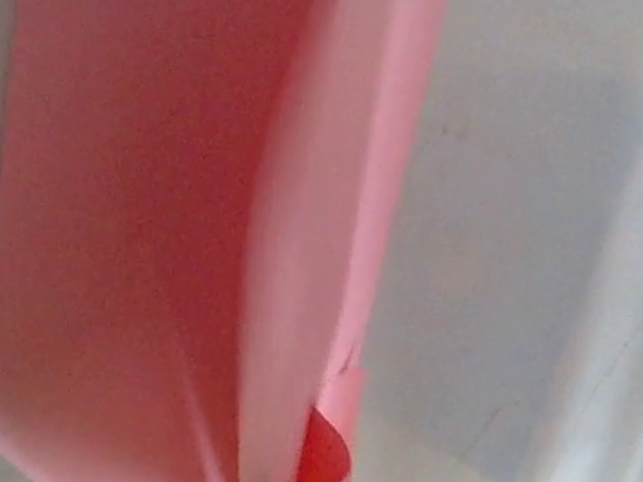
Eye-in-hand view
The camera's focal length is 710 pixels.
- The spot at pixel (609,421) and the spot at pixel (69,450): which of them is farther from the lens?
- the spot at pixel (609,421)
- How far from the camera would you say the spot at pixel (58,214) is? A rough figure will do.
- 0.10 metres
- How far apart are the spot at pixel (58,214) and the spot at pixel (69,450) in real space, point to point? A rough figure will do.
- 0.04 metres
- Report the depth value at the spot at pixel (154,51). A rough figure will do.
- 0.10 metres
